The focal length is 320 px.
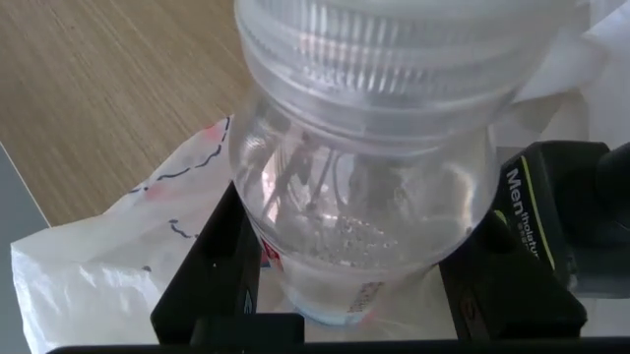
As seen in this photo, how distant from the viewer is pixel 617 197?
0.354ft

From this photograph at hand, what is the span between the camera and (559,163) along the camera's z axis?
0.414 feet
